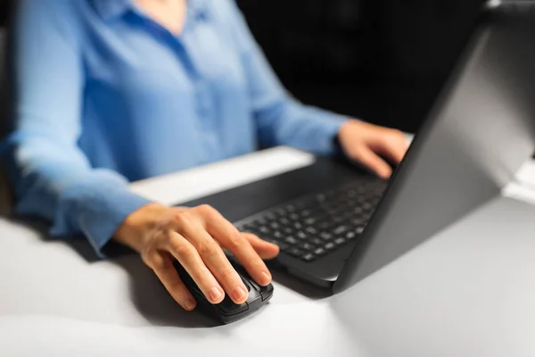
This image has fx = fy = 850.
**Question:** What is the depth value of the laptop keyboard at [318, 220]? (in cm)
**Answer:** 104.7 cm

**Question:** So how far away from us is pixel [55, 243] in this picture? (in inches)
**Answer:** 40.7 in

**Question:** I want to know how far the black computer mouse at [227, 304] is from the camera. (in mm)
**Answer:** 869 mm

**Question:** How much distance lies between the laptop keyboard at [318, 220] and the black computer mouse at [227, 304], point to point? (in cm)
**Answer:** 22.0 cm

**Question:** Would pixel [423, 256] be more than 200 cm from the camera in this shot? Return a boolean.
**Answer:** False

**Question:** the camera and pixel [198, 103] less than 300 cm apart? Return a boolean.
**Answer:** True

